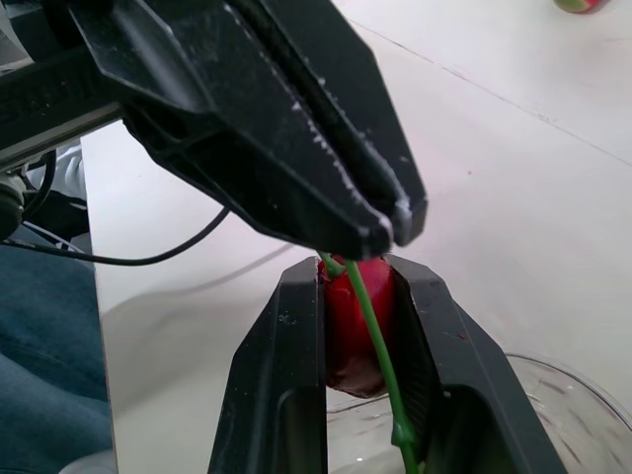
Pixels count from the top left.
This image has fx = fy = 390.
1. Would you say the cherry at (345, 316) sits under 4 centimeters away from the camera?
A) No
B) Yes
A
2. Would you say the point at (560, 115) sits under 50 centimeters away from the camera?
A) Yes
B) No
A
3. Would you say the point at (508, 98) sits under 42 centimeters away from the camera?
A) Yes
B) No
A
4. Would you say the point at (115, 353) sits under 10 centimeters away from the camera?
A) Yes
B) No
B
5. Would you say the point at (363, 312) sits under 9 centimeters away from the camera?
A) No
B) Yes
B
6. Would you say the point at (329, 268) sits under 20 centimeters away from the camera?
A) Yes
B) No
A
